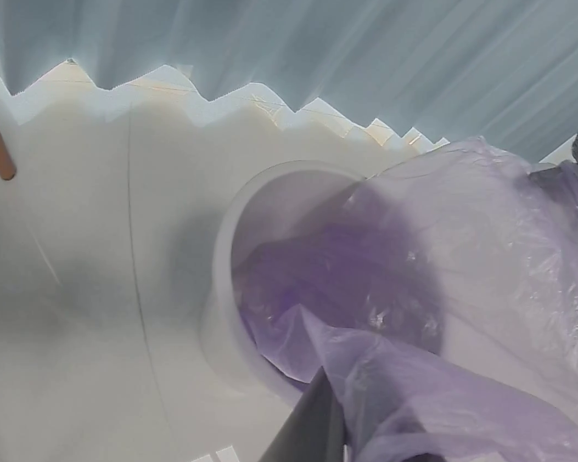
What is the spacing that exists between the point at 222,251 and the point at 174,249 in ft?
0.867

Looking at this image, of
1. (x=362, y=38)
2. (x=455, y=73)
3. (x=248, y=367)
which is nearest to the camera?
(x=248, y=367)

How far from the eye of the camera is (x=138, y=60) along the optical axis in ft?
1.440

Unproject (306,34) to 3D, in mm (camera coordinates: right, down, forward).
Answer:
(20, -396, 500)

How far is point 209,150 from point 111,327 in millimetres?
338

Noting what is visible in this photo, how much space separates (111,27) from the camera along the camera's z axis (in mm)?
332

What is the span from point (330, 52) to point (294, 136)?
20.7 centimetres

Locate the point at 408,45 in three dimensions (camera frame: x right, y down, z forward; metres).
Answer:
(0.256, -0.424, 0.527)

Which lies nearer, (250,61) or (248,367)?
(248,367)

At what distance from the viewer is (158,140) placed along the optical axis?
0.480 m

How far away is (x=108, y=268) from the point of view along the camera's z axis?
0.357 meters

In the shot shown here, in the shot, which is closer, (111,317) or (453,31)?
(111,317)

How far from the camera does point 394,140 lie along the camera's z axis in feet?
2.791

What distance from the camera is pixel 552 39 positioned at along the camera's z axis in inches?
20.03

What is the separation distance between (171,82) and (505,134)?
1270 millimetres

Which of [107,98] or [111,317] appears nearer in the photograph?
[111,317]

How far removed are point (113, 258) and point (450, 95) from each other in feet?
3.028

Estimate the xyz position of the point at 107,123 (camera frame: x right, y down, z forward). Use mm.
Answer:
(-325, -180, 447)

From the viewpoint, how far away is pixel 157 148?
47.1 cm

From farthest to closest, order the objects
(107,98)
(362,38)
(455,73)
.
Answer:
(455,73) → (362,38) → (107,98)

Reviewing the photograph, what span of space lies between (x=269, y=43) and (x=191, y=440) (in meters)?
0.675

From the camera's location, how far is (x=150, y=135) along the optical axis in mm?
476

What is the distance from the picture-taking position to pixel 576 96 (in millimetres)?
763
